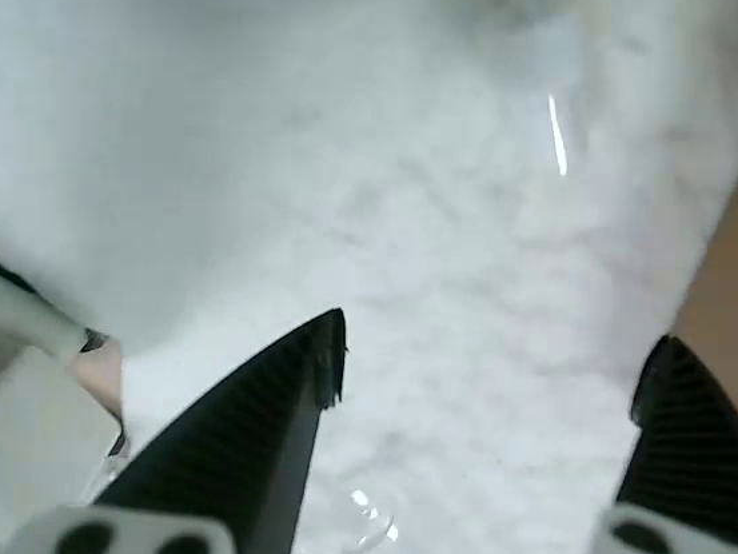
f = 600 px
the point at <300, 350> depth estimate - 12.1 centimeters
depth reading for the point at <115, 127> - 17.9 centimeters
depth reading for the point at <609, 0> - 15.5 centimeters
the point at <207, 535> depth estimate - 7.6 centimeters
